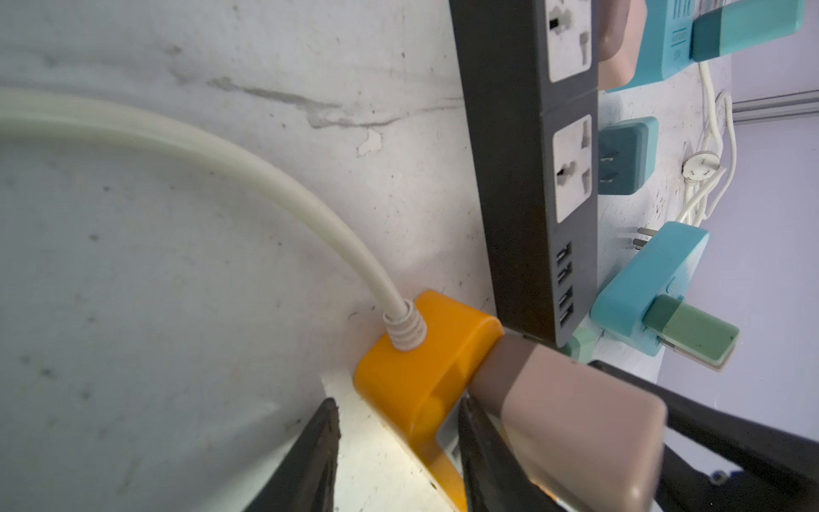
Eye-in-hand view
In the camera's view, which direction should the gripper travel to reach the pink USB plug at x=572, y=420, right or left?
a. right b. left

a.

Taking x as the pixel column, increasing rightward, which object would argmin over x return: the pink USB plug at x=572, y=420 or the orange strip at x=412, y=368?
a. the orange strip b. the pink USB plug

a.

